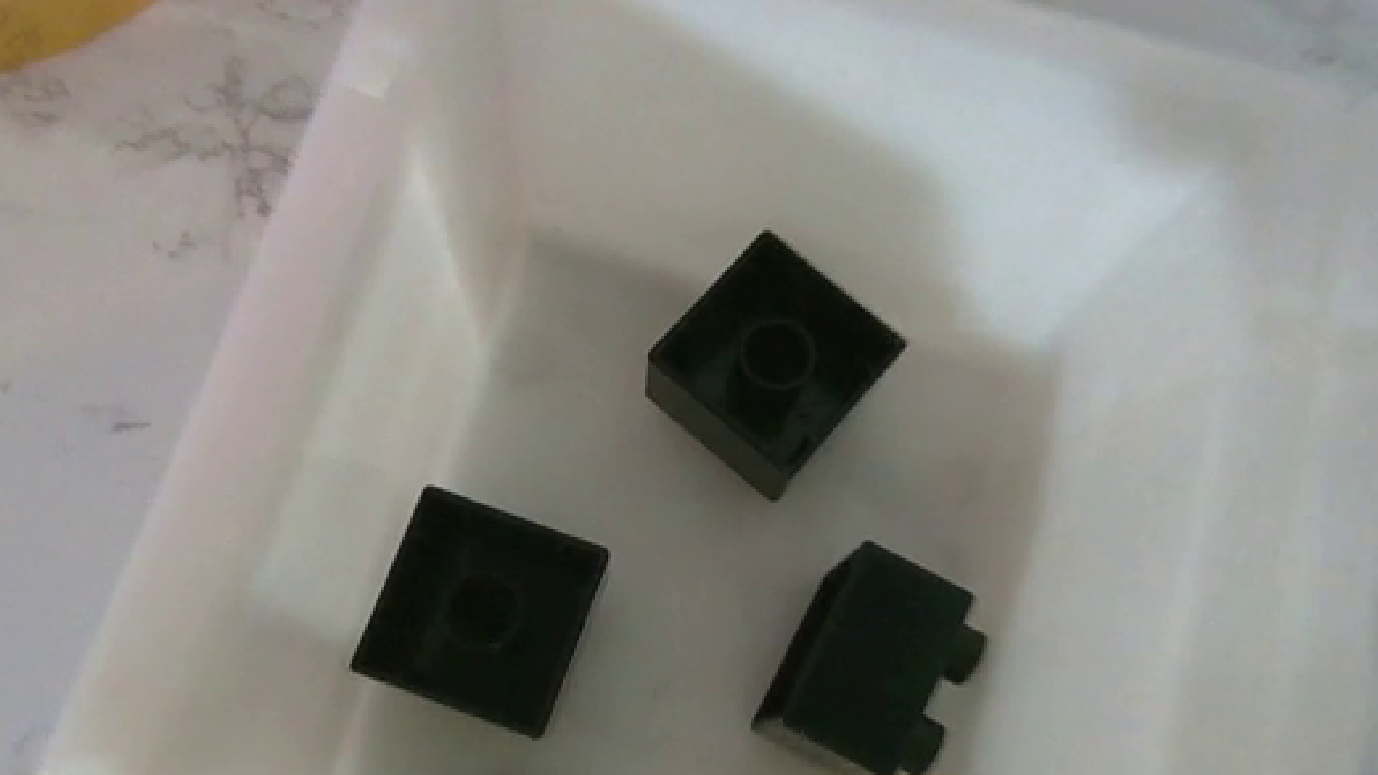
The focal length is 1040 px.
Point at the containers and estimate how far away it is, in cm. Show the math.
Location: (260, 469)
Edges: (177, 448), (1357, 769)
Size in the image = sqrt((1357 - 177)^2 + (769 - 448)^2) = 1223 px
Physical size: about 13.1 cm
Distance from the camera = focal length * physical size / size in the image = 1040 * 13.1 / 1223 = 11.1 cm
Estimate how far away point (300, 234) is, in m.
0.119
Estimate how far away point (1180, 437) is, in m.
0.127
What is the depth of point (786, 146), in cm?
15.4
